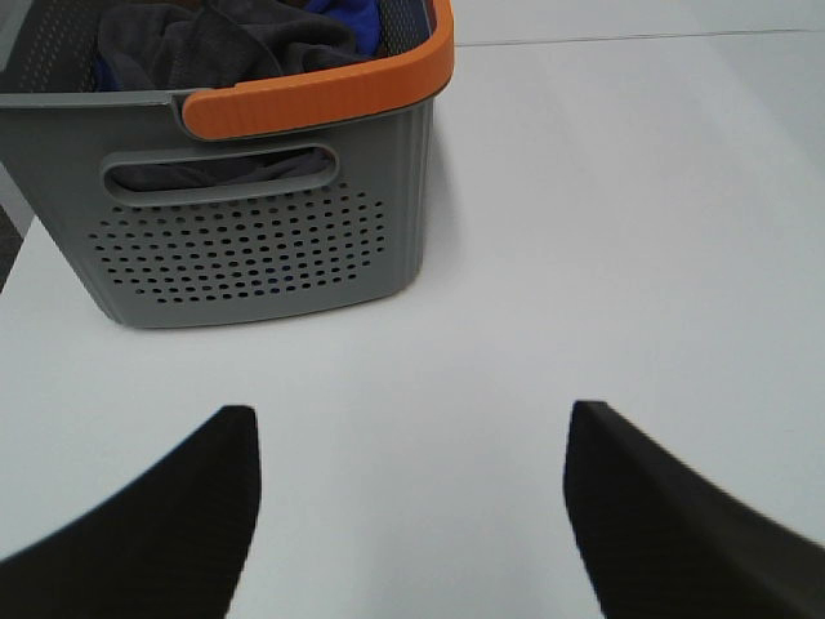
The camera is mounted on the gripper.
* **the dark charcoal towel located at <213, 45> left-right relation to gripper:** left
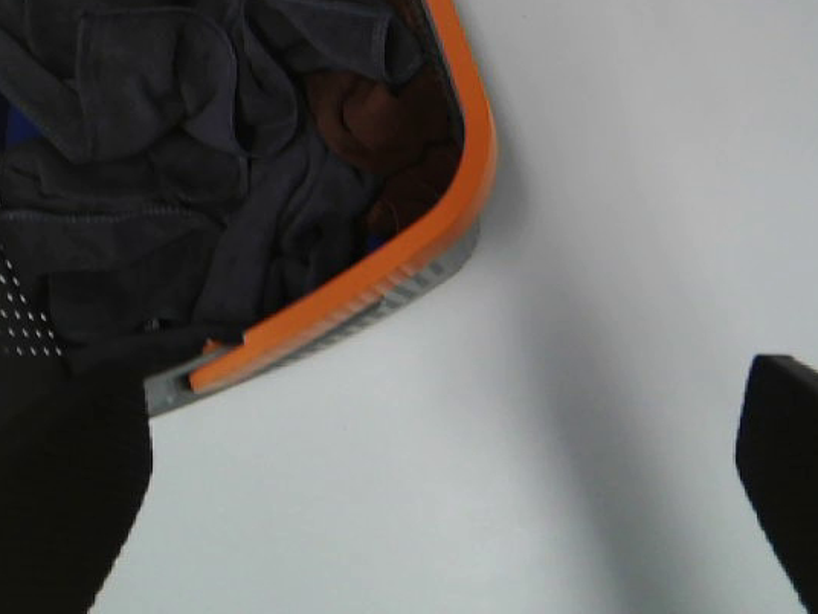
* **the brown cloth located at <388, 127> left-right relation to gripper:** left
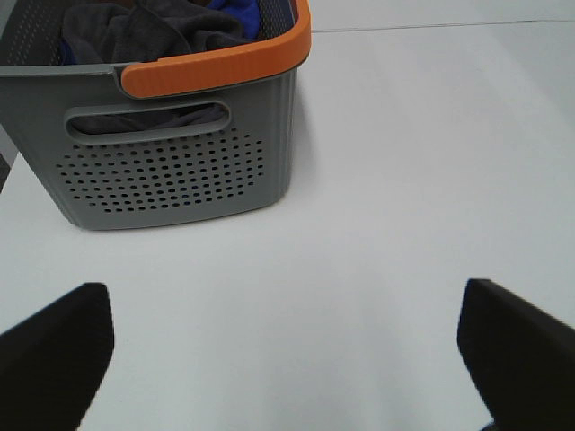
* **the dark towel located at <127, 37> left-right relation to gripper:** left
